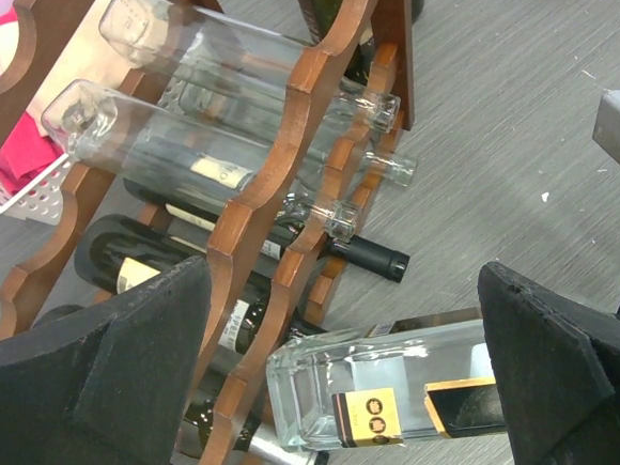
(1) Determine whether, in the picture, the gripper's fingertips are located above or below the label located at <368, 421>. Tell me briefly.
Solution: The gripper's fingertips appear above the label located at <368, 421> in the picture.
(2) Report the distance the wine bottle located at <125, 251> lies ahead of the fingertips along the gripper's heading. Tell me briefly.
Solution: 6.5 inches or so.
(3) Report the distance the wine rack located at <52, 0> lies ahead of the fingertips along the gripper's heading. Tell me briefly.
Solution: 8.8 inches or so.
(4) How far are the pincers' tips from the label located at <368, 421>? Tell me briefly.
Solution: Looks like 6.1 inches.
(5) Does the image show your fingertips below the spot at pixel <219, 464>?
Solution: No.
